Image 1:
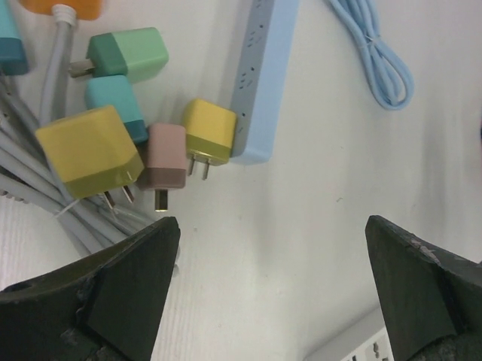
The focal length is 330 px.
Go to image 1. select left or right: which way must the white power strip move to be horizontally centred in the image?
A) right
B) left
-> B
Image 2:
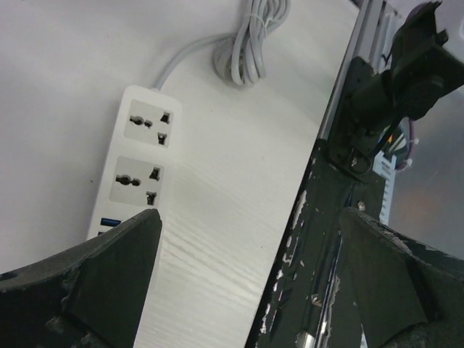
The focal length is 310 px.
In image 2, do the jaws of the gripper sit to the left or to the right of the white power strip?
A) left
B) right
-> B
